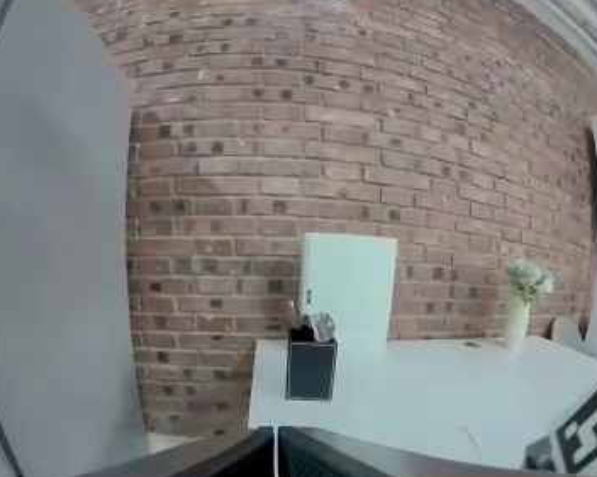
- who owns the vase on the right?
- Can't tell who owns it from a photo.
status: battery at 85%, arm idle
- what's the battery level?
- The battery is at 85%.
- Where along the depth axis is the surface at (228, 280), counting from the camera, in inches?
- 27.2 inches
- Depth to the white board at (345, 282), please. Report lengths in inches.
- 23.8 inches
- As seen in the photo, which lies farther from the camera: the surface at (70, 457) or the surface at (243, 233)?
- the surface at (243, 233)
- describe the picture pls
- A wide-angle view past a dark gripper shows a white table against a brick wall, with a white upright box-like cabinet, a black container and a vase of flowers on it.
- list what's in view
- A brick wall, a white table, a white box-like cabinet, a black box with small items on top, a pale vase of flowers, a grey panel on the left and part of the gripper.
- The surface at (351, 180) or the surface at (116, 117): which one is farther away from the camera?
- the surface at (351, 180)
